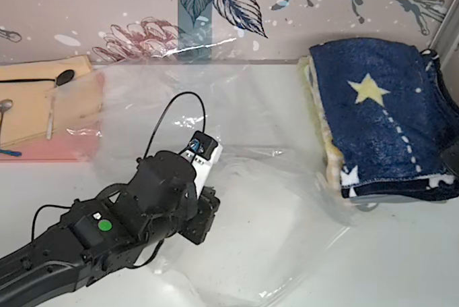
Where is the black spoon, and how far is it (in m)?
(64, 77), 1.206 m
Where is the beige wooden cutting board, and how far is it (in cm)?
(48, 96), 116.7 cm
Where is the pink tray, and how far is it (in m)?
(45, 108), 1.146 m
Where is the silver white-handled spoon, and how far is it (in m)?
(54, 88), 1.170 m
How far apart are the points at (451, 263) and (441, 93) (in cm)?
33.1
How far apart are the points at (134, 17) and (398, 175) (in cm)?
68.1
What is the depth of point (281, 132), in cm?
109.2
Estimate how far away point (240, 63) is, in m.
1.225
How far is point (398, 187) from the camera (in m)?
0.874
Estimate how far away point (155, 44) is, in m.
1.252
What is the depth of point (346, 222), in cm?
83.2
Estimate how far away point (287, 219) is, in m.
0.961
